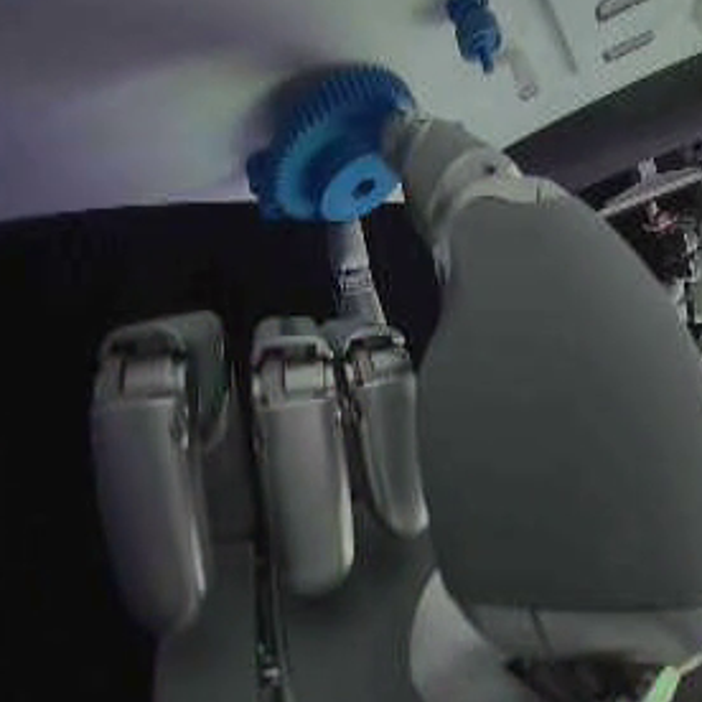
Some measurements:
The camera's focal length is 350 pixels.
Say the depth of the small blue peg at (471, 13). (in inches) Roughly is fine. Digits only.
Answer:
3
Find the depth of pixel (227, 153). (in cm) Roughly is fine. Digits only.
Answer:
13
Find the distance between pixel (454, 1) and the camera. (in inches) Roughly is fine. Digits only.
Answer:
3
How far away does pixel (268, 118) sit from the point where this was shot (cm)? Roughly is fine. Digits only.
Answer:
11
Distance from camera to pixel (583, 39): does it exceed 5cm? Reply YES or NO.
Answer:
YES
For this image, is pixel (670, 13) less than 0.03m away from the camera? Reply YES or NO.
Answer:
NO
